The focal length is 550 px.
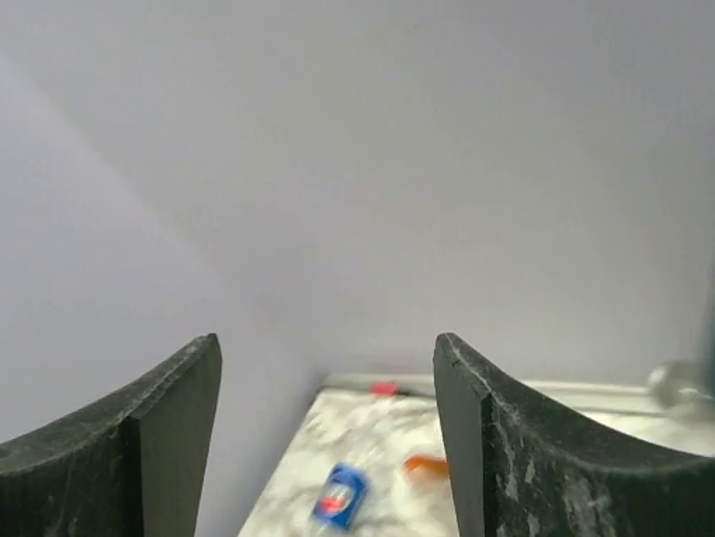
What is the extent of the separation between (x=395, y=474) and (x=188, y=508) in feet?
2.34

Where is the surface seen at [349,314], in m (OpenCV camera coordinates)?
(-0.013, 0.071, 0.862)

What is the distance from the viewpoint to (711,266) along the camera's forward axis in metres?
0.50

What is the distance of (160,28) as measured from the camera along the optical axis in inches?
23.82

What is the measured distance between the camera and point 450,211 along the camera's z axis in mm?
602

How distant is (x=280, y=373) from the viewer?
3.356 feet

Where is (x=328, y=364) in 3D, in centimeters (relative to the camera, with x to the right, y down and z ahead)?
(-5.6, 18.1, 103.5)

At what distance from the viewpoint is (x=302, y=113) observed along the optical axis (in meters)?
0.60

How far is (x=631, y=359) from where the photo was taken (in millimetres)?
636

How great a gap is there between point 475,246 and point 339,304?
0.964ft

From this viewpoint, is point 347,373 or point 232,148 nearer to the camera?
point 232,148

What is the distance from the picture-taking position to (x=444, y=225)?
0.62m

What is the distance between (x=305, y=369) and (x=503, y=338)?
1.516 ft

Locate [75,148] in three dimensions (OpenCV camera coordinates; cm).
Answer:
(-42.1, -17.9, 81.0)

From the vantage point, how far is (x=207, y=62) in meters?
0.61

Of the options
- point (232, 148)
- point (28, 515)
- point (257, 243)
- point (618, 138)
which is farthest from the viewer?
point (257, 243)

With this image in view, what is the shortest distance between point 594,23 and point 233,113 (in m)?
0.40

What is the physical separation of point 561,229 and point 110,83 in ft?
1.94

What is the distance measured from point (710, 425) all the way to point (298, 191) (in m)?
0.54

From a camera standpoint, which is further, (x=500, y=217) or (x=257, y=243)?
(x=257, y=243)

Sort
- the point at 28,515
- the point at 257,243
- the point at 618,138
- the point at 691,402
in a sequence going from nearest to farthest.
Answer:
1. the point at 28,515
2. the point at 618,138
3. the point at 691,402
4. the point at 257,243

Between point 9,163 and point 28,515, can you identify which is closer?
point 28,515

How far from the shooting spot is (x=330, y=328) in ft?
3.04
